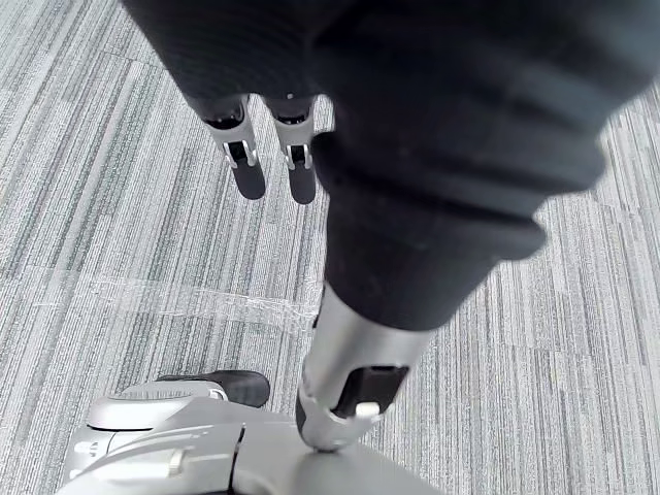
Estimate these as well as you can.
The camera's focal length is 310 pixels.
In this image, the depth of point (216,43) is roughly 0.055 m.
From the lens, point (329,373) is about 0.085 m away.
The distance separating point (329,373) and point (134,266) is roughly 0.587 m.
